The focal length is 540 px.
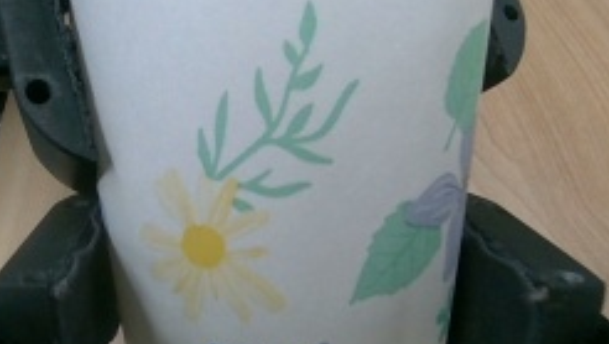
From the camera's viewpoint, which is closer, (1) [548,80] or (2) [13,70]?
(2) [13,70]

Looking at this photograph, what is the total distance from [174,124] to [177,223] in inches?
0.52

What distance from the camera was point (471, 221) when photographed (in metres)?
0.087

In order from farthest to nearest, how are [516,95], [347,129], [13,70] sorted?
[516,95], [13,70], [347,129]

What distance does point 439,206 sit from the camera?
73mm

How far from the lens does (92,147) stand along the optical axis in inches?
2.82

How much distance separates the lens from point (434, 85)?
6.6 cm

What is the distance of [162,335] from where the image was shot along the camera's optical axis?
7.5cm

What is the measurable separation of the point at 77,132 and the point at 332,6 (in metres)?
0.039

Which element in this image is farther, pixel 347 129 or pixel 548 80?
pixel 548 80

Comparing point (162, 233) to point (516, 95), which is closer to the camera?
point (162, 233)

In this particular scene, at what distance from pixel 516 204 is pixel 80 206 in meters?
0.185

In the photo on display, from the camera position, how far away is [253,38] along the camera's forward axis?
0.190 feet

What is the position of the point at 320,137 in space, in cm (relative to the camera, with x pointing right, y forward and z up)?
(0.2, 6.2, 0.4)

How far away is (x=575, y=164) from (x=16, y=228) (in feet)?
0.820

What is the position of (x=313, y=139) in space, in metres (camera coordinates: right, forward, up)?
(0.001, 0.062, 0.004)

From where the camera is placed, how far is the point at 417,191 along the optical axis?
0.227 feet

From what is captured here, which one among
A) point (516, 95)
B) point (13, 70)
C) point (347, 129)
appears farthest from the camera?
point (516, 95)

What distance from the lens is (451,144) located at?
7.1 centimetres

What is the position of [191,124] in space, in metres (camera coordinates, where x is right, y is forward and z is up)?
(-0.013, 0.062, 0.005)

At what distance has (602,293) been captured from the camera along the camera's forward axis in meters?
0.071
